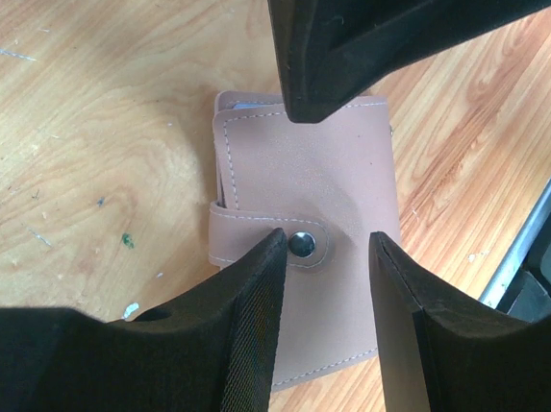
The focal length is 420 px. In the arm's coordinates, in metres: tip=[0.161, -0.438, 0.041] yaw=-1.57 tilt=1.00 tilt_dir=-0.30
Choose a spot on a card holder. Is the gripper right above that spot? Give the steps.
Card holder: pixel (315, 172)
Where the gripper would land: (313, 235)
Offset right in the image: about 0.000 m
Offset up in the image: about 0.024 m
Image right, in the arm's axes = (cos(yaw), sin(yaw)) = (cos(-1.57), sin(-1.57)) = (0.001, -1.000)
Image up, in the arm's axes = (-sin(yaw), cos(yaw)) = (1.000, 0.001)
Move = offset right * image right + offset up * image up = 0.000 * (0.001, -1.000) + 0.024 * (1.000, 0.001) = (0.024, 0.000) m
Target = tip + move = (0.161, -0.438) + (0.024, 0.000) = (0.185, -0.438) m
Length of the move = sqrt(0.024^2 + 0.000^2) = 0.024 m
Lined up (within 0.02 m)? 0.024 >= 0.02, so no
